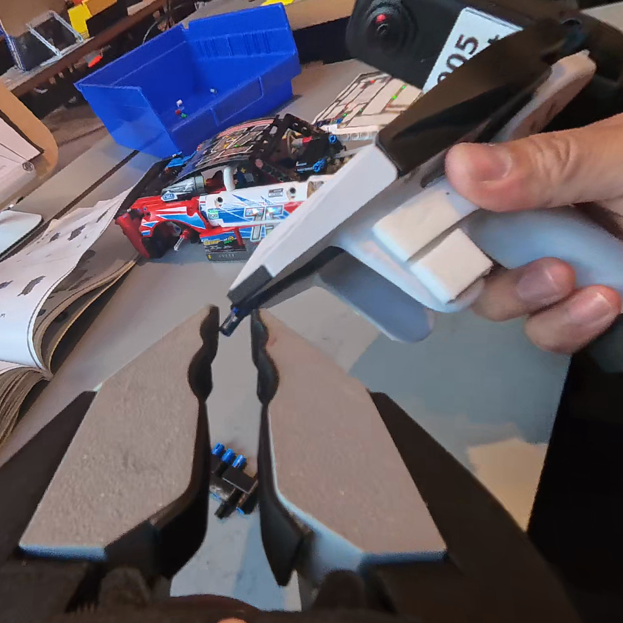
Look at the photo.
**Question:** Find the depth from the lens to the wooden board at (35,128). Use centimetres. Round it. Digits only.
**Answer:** 52

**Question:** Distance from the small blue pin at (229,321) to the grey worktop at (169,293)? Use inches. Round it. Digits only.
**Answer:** 9

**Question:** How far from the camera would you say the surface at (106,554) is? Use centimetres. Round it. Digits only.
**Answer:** 6

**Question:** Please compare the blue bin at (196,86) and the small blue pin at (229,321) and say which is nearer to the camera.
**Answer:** small blue pin

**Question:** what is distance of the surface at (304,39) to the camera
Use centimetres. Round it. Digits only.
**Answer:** 68

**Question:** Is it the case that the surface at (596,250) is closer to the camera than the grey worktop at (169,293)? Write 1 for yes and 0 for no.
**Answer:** 1

